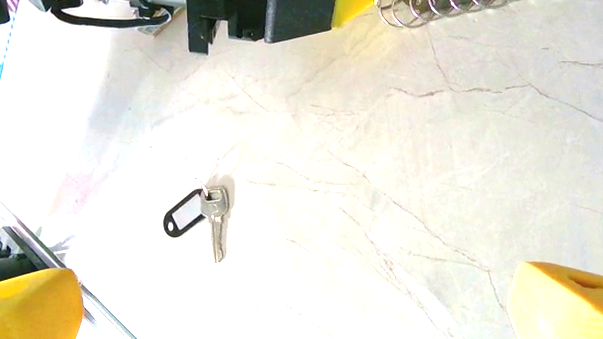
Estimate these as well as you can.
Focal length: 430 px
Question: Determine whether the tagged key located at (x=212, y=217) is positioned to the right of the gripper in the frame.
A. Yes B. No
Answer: B

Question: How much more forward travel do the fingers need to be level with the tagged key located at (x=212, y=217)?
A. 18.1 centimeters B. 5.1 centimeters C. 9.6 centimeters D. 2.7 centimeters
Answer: A

